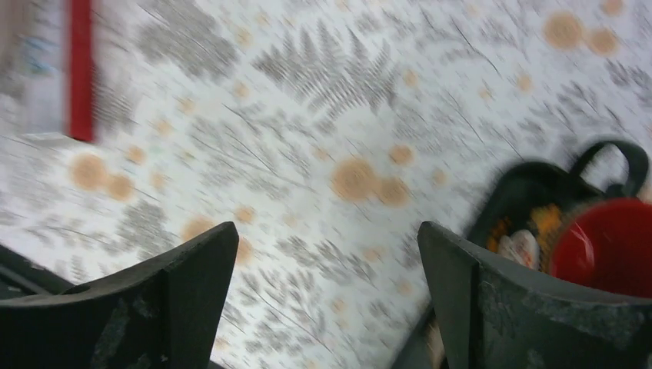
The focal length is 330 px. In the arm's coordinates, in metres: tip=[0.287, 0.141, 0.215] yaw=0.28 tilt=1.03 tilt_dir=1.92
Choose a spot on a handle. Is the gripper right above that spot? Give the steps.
Handle: pixel (626, 190)
Spot straight below the gripper: (351, 234)
Gap right in the image ≈ 0.199 m
Gap up in the image ≈ 0.029 m
Image right, in the arm's axes = (cos(yaw), sin(yaw)) = (cos(0.28), sin(0.28)) = (0.961, 0.276)
Image up, in the arm's axes = (-sin(yaw), cos(yaw)) = (-0.276, 0.961)
Move = gap right × image right + gap up × image up = 0.199 × (0.961, 0.276) + 0.029 × (-0.276, 0.961) = (0.183, 0.083) m
Target = tip + move = (0.287, 0.141) + (0.183, 0.083) = (0.470, 0.224) m
Length of the move = √(0.183² + 0.083²) = 0.201 m
Lined up (within 0.02 m)? 0.201 ≥ 0.02, so no
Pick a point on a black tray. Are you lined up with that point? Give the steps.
Black tray: pixel (535, 184)
Spot straight below the gripper: (351, 234)
Gap right in the image ≈ 0.187 m
Gap up in the image ≈ 0.048 m
Image right, in the arm's axes = (cos(yaw), sin(yaw)) = (cos(0.28), sin(0.28)) = (0.961, 0.276)
Image up, in the arm's axes = (-sin(yaw), cos(yaw)) = (-0.276, 0.961)
Move = gap right × image right + gap up × image up = 0.187 × (0.961, 0.276) + 0.048 × (-0.276, 0.961) = (0.166, 0.098) m
Target = tip + move = (0.287, 0.141) + (0.166, 0.098) = (0.453, 0.239) m
Length of the move = √(0.166² + 0.098²) = 0.193 m
Lined up (within 0.02 m)? 0.193 ≥ 0.02, so no
